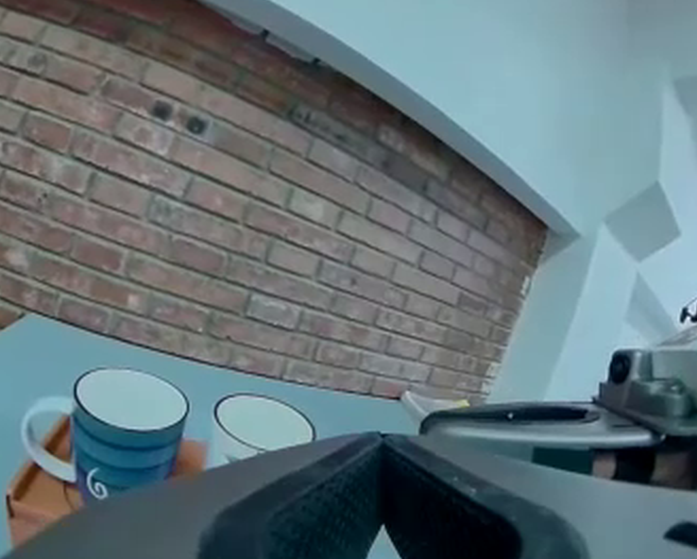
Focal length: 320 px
Query: Give me the depth of the surface at [449, 379]. Give it in cm.
Result: 89.4 centimetres
Query: Out of the surface at [387, 234] and the surface at [536, 311], which is closer in?
Result: the surface at [387, 234]
Query: which is deeper the surface at [126, 311] or the surface at [642, 300]
Result: the surface at [642, 300]
Query: If I drew a straight line from the surface at [387, 234] to the surface at [409, 177], how long would it be in cm?
Result: 14.8 centimetres
Query: Camera-to-surface at [572, 88] range in cm?
Result: 73.0 centimetres
